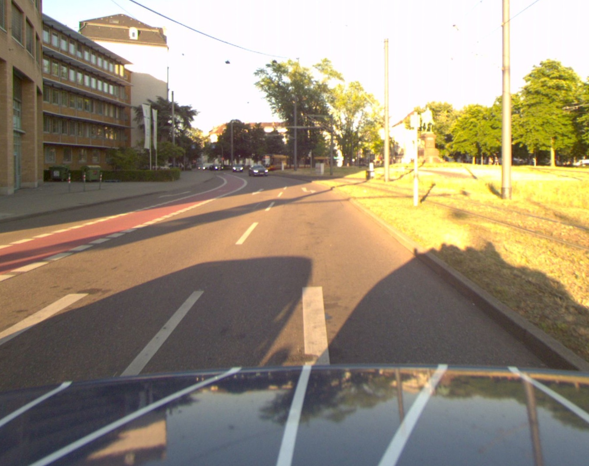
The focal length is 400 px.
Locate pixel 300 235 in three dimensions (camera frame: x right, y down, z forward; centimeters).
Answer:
(17, 1, 944)

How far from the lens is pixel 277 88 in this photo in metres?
69.6

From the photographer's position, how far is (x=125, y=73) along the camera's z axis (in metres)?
55.9

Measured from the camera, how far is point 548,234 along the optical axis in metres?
9.17

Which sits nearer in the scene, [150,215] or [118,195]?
[150,215]

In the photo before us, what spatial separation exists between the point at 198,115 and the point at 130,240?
57.3 meters

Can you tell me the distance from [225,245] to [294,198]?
11.2 metres

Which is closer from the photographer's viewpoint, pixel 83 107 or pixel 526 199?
pixel 526 199

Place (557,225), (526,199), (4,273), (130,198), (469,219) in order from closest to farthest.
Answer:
(4,273)
(557,225)
(469,219)
(526,199)
(130,198)

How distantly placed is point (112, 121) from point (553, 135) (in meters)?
61.9

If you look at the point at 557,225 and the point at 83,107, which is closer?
the point at 557,225

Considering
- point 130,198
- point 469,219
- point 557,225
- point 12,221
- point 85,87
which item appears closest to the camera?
point 557,225

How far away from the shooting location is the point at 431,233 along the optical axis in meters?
8.81

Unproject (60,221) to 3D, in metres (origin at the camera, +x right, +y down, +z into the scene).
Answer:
(-7.72, -0.46, 13.71)

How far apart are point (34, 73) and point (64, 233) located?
20.0m

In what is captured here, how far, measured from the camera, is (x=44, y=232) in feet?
37.7

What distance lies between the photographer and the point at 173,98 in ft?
172

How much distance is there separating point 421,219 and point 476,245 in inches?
136

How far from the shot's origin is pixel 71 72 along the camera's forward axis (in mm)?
47518

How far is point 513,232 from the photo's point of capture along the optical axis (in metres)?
9.40

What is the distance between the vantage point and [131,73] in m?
59.3

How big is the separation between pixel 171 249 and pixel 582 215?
1153 cm

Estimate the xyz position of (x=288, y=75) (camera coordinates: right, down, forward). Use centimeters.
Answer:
(-80, -2688, 6498)
